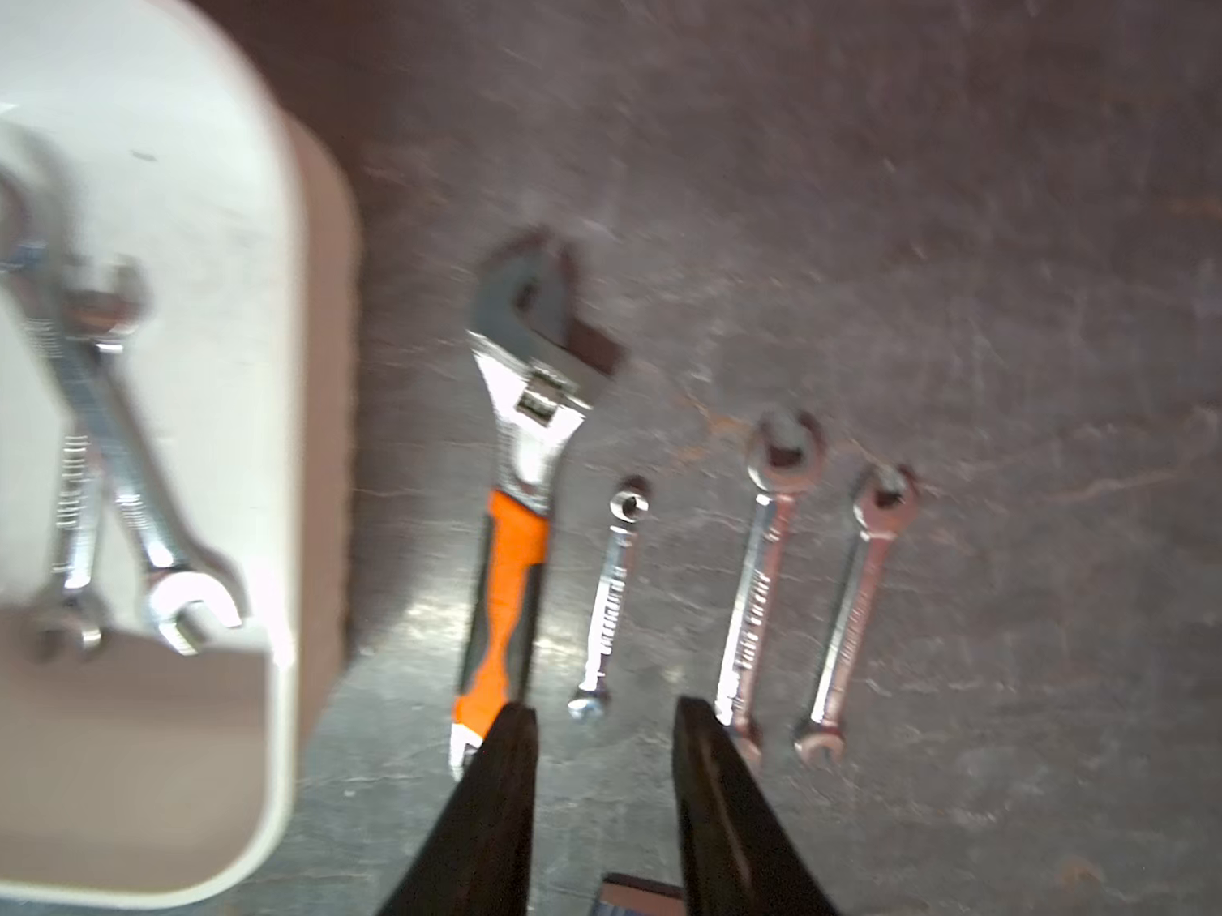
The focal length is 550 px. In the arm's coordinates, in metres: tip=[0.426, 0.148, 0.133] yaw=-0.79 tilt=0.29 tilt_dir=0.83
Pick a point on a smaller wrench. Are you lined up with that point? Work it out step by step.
Smaller wrench: pixel (631, 502)
Where the gripper would land: (604, 512)
Error right in the picture ≈ 0.010 m
Error up in the picture ≈ 0.004 m
Picture right, in the arm's axes = (cos(yaw), sin(yaw)) = (cos(-0.79), sin(-0.79)) = (0.704, -0.710)
Picture up, in the arm's axes = (-sin(yaw), cos(yaw)) = (0.710, 0.704)
Move = error right · picture right + error up · picture up = 0.010 · (0.704, -0.710) + 0.004 · (0.710, 0.704) = (0.010, -0.004) m
Target = tip + move = (0.426, 0.148) + (0.010, -0.004) = (0.436, 0.144) m
Distance to move = √(0.010² + (-0.004)²) = 0.011 m
Lined up (within 0.02 m)? 0.011 < 0.02, so yes
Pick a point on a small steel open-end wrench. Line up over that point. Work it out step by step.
Small steel open-end wrench: pixel (890, 498)
Where the gripper would land: (604, 512)
Error right in the picture ≈ 0.109 m
Error up in the picture ≈ 0.006 m
Picture right, in the arm's axes = (cos(yaw), sin(yaw)) = (cos(-0.79), sin(-0.79)) = (0.704, -0.710)
Picture up, in the arm's axes = (-sin(yaw), cos(yaw)) = (0.710, 0.704)
Move = error right · picture right + error up · picture up = 0.109 · (0.704, -0.710) + 0.006 · (0.710, 0.704) = (0.081, -0.073) m
Target = tip + move = (0.426, 0.148) + (0.081, -0.073) = (0.507, 0.075) m
Distance to move = √(0.081² + (-0.073)²) = 0.109 m
Lined up before moving (within 0.02 m)? 0.109 ≥ 0.02, so no
